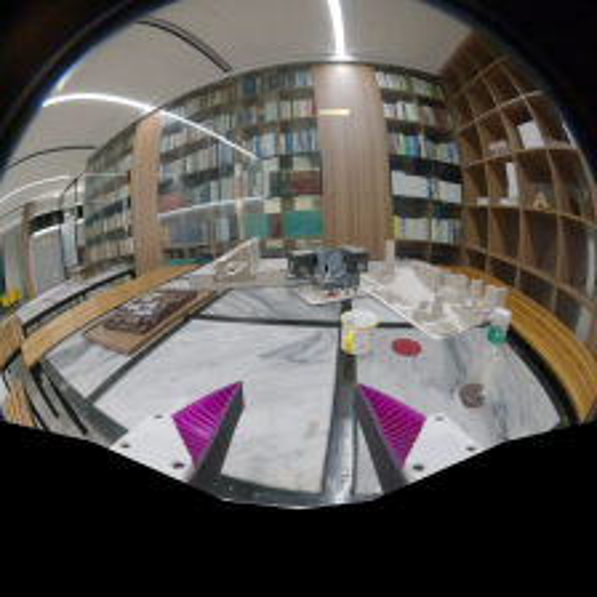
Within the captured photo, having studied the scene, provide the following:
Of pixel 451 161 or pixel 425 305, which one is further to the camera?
pixel 451 161

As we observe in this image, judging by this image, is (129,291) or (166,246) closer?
(129,291)

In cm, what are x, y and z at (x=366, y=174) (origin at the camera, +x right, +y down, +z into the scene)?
(72.3, -131.9, 217.2)

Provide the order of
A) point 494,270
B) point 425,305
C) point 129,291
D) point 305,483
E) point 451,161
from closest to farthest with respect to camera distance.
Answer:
point 305,483 → point 425,305 → point 129,291 → point 494,270 → point 451,161

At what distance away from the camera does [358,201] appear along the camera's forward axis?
2.284 metres

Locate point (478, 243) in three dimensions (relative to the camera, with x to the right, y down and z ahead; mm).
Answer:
(2164, -650, 2117)

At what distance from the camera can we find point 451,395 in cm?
38.7

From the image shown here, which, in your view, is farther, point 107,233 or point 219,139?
point 107,233

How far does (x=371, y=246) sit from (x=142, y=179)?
11.081 feet

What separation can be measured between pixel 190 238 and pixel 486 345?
3.139m

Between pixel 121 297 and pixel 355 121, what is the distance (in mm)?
2782

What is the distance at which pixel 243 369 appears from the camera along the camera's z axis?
1.788ft

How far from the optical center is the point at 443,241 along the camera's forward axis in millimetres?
2282

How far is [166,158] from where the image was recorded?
7.985 ft

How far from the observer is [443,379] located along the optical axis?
443 mm

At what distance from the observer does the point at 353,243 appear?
2.439 meters

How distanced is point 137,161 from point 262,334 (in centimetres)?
373.7

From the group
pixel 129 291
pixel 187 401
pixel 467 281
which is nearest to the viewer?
pixel 187 401

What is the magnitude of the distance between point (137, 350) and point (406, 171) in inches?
122.31

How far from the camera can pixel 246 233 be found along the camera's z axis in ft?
8.657

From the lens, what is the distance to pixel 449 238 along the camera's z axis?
2.266m

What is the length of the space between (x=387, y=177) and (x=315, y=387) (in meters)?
2.418

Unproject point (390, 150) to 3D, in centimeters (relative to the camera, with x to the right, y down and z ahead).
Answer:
(101.4, -162.9, 204.9)
